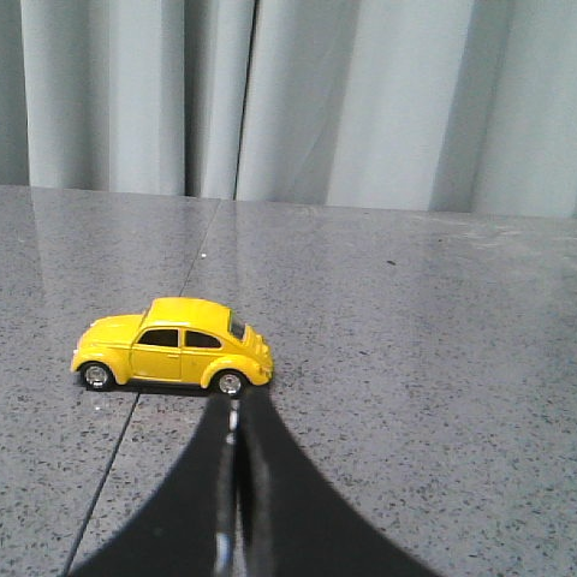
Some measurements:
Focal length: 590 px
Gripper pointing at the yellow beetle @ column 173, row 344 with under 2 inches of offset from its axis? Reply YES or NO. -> NO
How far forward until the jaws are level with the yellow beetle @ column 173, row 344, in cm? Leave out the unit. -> 17.1
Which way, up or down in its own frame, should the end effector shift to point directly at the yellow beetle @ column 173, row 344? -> down
